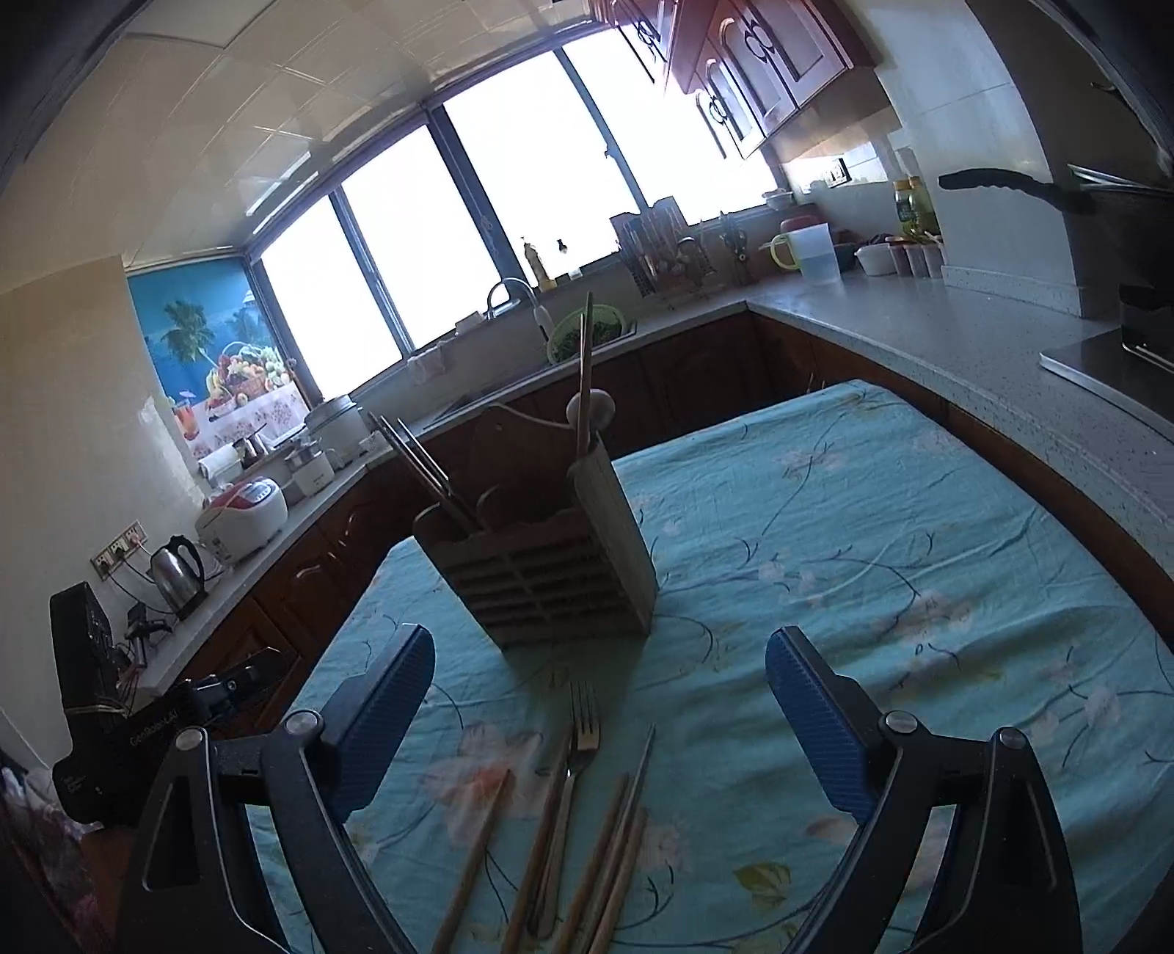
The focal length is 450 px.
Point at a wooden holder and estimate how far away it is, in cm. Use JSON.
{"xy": [556, 564], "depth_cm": 30.5}
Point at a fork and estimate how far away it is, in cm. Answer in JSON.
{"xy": [585, 707], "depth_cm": 28.0}
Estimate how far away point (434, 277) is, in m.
1.880
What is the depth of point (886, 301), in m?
0.628
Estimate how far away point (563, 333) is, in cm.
161.1
